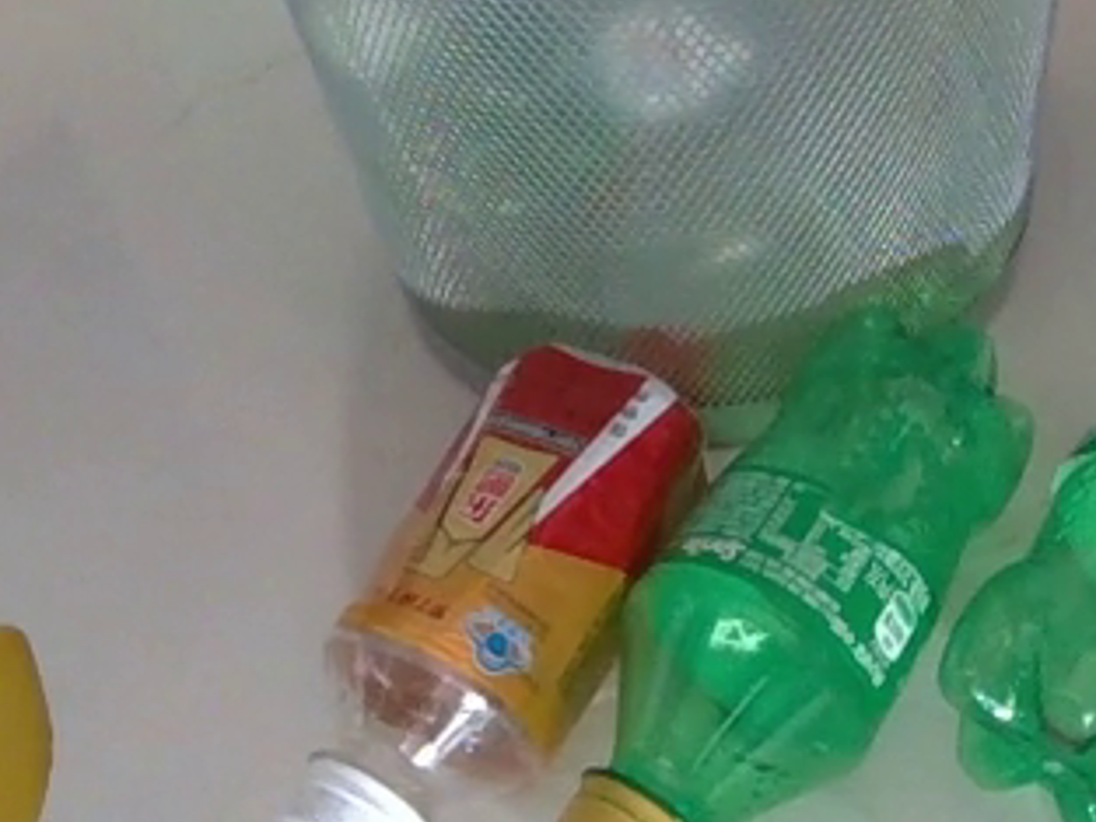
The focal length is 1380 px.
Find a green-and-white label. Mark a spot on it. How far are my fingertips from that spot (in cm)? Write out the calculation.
Where the fingertips would meet: pixel (653, 705), depth ~ 9.4 cm
Green-and-white label: pixel (768, 526), depth ~ 30.0 cm
Forward = object depth - fingertip depth = 30.0 - 9.4 = 20.6 cm
Right of the fingertips ~ 2.8 cm
Down from the fingertips ~ 3.5 cm
Distance = sqrt(forward**2 + right**2 + down**2) = sqrt(20.6**2 + 2.8**2 + 3.5**2) = 21.1 cm
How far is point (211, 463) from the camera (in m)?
0.415
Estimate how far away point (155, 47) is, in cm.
61.4
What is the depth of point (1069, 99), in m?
0.505
